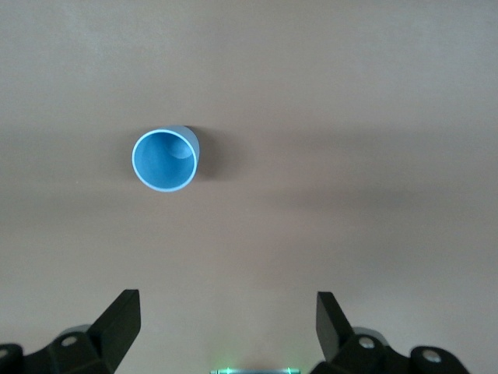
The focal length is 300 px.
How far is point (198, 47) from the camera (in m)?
0.42
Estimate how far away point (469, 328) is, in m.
0.61
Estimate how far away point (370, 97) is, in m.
0.45
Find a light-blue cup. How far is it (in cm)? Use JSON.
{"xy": [165, 156], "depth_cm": 45.8}
